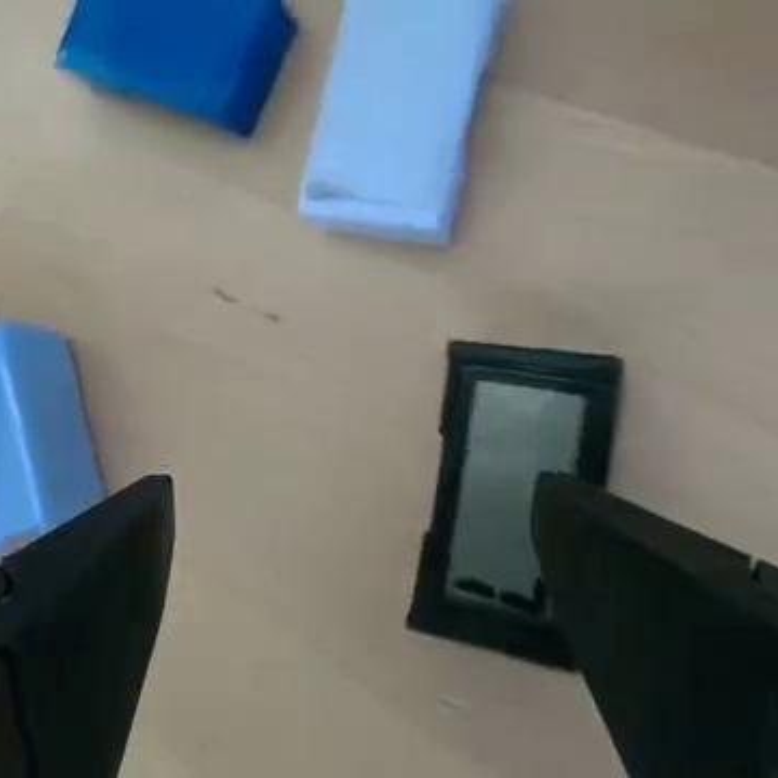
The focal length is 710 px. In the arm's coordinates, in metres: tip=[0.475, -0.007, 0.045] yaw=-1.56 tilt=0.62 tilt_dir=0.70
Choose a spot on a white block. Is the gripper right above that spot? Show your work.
White block: pixel (405, 113)
Going straight down, the gripper lands at: (434, 492)
Offset right in the image ~ -0.003 m
Offset up in the image ~ 0.084 m
Image right, in the arm's axes = (cos(yaw), sin(yaw)) = (cos(-1.56), sin(-1.56)) = (0.011, -1.000)
Image up, in the arm's axes = (-sin(yaw), cos(yaw)) = (1.000, 0.011)
Move = offset right * image right + offset up * image up = -0.003 * (0.011, -1.000) + 0.084 * (1.000, 0.011) = (0.084, 0.004) m
Target = tip + move = (0.475, -0.007) + (0.084, 0.004) = (0.559, -0.003) m
Length of the move = sqrt(0.084**2 + 0.004**2) = 0.084 m
Lined up (within 0.02 m)? 0.084 >= 0.02, so no
